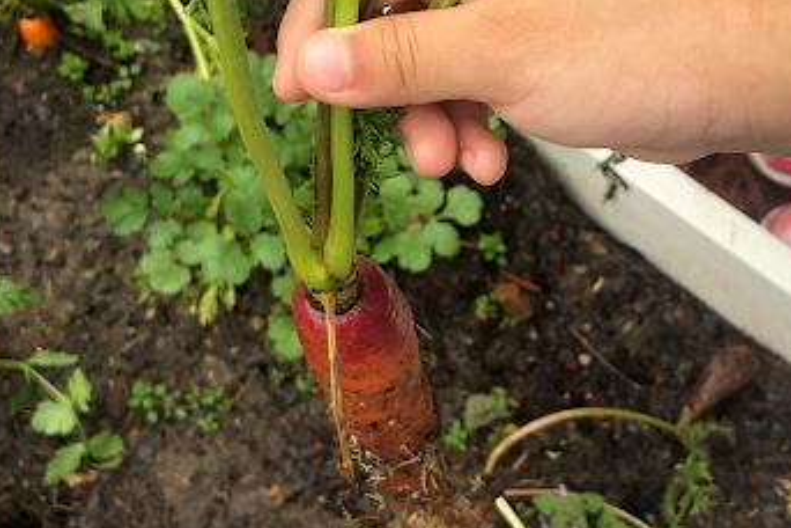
- Please report the distance between the lens and the small plant at 241,216.
- 66.0 cm
- How far off is the small plant at 241,216 from the spot at 688,438?
- 18.4 cm
- What's the distance to the spot at 641,320 from the camera position?
- 69.3 cm
- The spot at 688,438 is less than 38 cm from camera, true?
- nope
- Tell me how far into the scene the spot at 132,480 sits, measured from the camera.
- 65.3 cm
- Where along the depth axis is the spot at 151,341, counting from the camera?
- 67.5 cm
- how far is it the spot at 641,320 to the spot at 132,480
- 19.9 cm
